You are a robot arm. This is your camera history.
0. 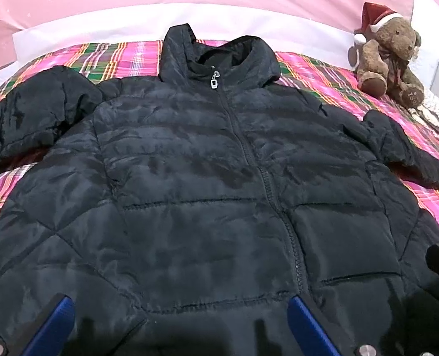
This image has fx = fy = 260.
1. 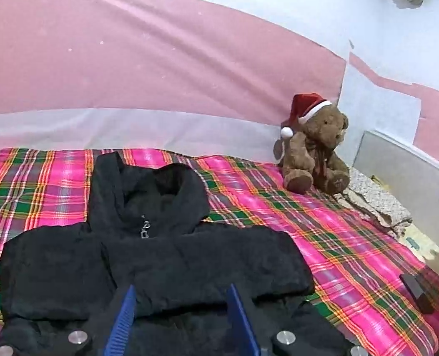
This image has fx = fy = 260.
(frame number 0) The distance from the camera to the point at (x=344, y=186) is 257 millimetres.
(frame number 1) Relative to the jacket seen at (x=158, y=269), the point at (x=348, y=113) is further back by 975 millimetres.
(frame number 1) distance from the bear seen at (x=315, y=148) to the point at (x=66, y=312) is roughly 1061 millimetres
